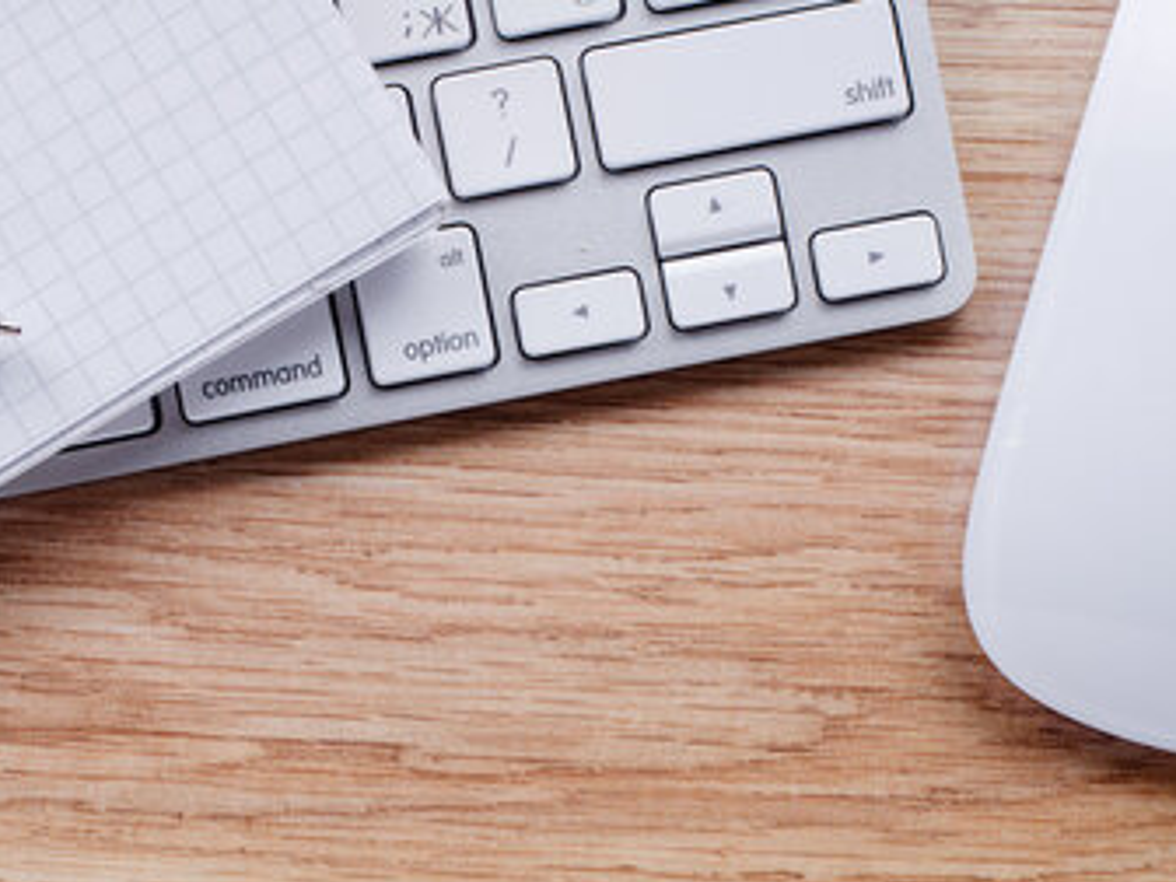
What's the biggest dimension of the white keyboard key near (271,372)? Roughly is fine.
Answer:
2 cm
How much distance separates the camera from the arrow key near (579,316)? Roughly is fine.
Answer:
30 cm
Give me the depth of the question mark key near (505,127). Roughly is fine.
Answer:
30 cm
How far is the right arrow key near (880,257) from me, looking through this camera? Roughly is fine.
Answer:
30 cm
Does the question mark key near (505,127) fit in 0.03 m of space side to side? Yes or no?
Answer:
yes
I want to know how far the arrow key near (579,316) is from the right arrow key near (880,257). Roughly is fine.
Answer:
4 cm
